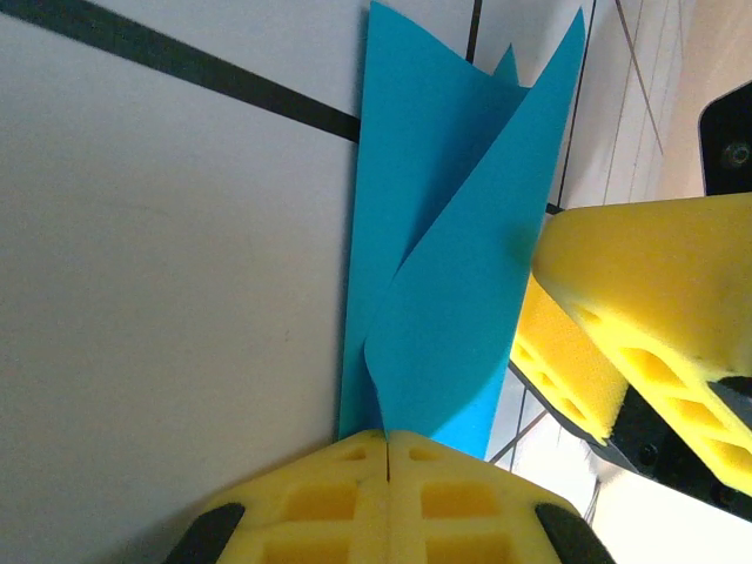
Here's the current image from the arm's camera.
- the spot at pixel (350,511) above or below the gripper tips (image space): below
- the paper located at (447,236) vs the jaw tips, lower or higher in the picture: higher
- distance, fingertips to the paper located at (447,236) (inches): 2
